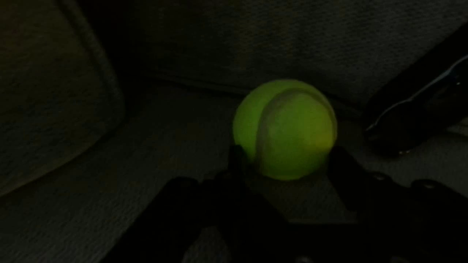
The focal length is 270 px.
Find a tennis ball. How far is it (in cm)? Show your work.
Pixel: (285, 119)
Edge pixels: (256, 88), (317, 168)
Size in pixels = √((317 - 256)² + (168 - 88)²) = 101 px
Actual size ≈ 6.0 cm
Distance = focal length × actual size / size in pixels = 270 × 6.0 / 101 = 16.0 cm
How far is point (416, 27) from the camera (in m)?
0.162
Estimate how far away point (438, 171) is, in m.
0.184
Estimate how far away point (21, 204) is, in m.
0.148
